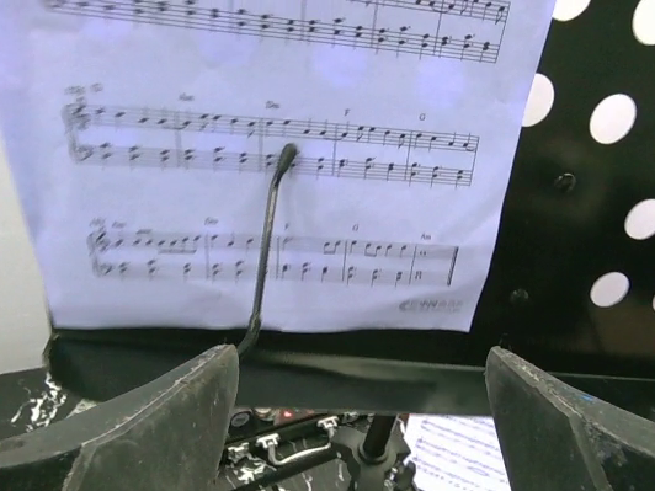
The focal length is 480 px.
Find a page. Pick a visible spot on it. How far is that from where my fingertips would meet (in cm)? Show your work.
Where the fingertips would meet: at (361, 358), depth ≈ 14.9 cm
Page: at (148, 113), depth ≈ 18.5 cm
Ahead = object depth − fingertip depth = 18.5 − 14.9 = 3.6 cm
Right of the fingertips ≈ -8.3 cm
Down from the fingertips ≈ -9.0 cm
Distance = √(ahead² + right² + down²) = √(3.6² + (-8.3)² + (-9.0)²) = 12.8 cm
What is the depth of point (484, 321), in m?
0.269
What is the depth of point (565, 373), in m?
0.299
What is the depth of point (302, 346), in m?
0.255
